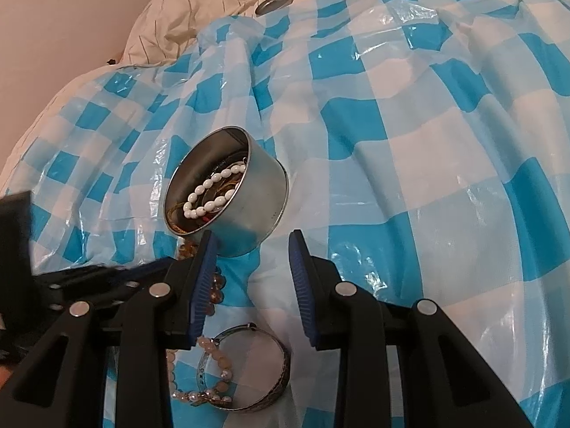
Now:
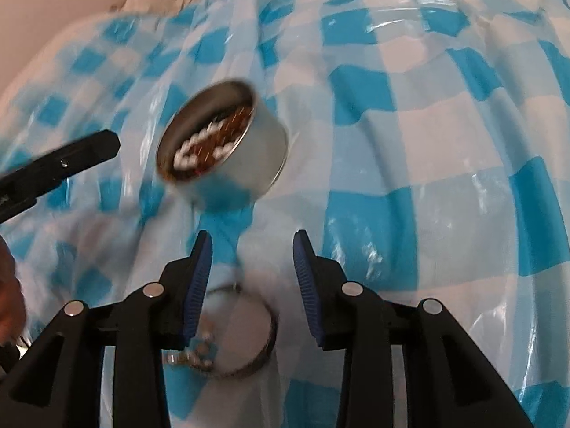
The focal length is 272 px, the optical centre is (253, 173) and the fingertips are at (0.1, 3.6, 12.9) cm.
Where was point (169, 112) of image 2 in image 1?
[174, 164]
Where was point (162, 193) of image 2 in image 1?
[174, 243]
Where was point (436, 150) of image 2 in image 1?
[429, 171]
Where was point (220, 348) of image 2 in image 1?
[238, 385]
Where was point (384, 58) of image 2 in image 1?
[372, 85]
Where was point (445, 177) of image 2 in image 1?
[441, 196]
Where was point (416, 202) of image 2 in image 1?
[415, 226]
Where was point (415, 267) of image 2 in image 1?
[420, 290]
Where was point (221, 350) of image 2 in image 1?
[239, 386]
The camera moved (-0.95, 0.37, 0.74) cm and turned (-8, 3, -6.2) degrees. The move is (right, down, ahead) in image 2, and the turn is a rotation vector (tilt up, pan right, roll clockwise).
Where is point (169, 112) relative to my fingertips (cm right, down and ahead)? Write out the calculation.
Match in image 1: (174, 164)
Lens distortion: small
With the camera's turn undone = (174, 164) rotated by (8, -3, 6.2) degrees = (160, 116)
Disparity in x = 160 − 169 = -9 px, too small to triangulate
Estimated depth ≈ 27.3 cm
Right of the camera ≈ -8.8 cm
Down from the camera ≈ -6.4 cm
From the fingertips = (right, down, depth) − fingertips = (-8.8, -6.4, 27.3) − (0.1, 3.6, 12.9) = (-8.9, -10.0, 14.4) cm
Between the fingers? no
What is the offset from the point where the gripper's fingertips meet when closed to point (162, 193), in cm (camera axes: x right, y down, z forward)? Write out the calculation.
Match in image 1: (174, 243)
Lens distortion: small
With the camera's turn undone = (174, 243) rotated by (8, -3, 6.2) degrees = (155, 195)
Disparity in x = 155 − 162 = -7 px, too small to triangulate
Estimated depth ≈ 23.4 cm
Right of the camera ≈ -8.2 cm
Down from the camera ≈ 1.8 cm
From the fingertips = (right, down, depth) − fingertips = (-8.2, 1.8, 23.4) − (0.1, 3.6, 12.9) = (-8.3, -1.8, 10.5) cm
Between the fingers? no
